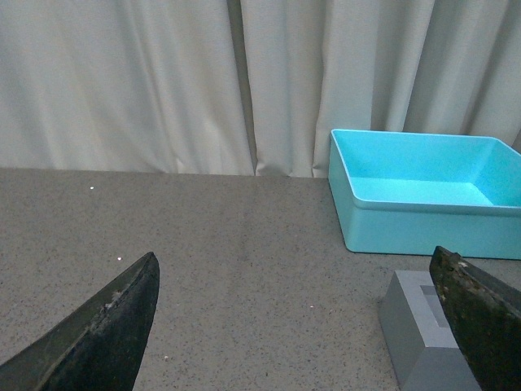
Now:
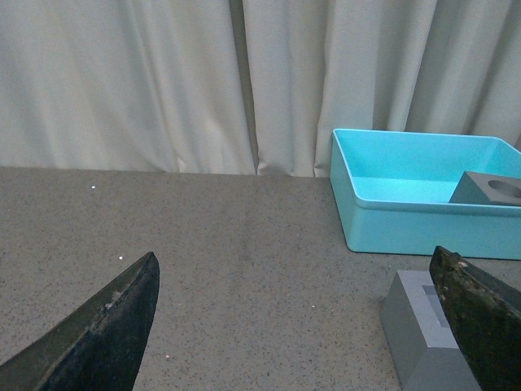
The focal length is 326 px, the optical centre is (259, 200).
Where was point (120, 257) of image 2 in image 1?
[119, 258]
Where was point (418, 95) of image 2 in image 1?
[416, 96]
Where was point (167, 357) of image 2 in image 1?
[165, 357]
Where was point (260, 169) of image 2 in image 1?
[258, 170]
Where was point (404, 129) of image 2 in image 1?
[403, 128]
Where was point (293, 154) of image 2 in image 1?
[291, 154]
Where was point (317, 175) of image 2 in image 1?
[315, 175]
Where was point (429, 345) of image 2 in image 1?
[427, 345]
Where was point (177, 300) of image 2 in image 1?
[175, 300]
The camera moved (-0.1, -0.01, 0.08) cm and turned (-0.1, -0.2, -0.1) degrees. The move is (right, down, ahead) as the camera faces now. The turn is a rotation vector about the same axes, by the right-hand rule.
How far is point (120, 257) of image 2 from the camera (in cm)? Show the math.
Same point in image 1: (119, 258)
Lens distortion: small
Corrected for the turn = (119, 258) rotated by (0.1, 0.2, 0.1) degrees = (120, 257)
Disparity in x = 120 - 120 = 0 px, too small to triangulate
Depth ≈ 47.1 cm
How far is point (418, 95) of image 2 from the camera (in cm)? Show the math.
Same point in image 1: (416, 96)
Lens distortion: small
Corrected for the turn = (416, 96) rotated by (0.1, 0.2, 0.1) degrees = (418, 95)
Disparity in x = 418 - 418 = 0 px, too small to triangulate
Depth ≈ 61.2 cm
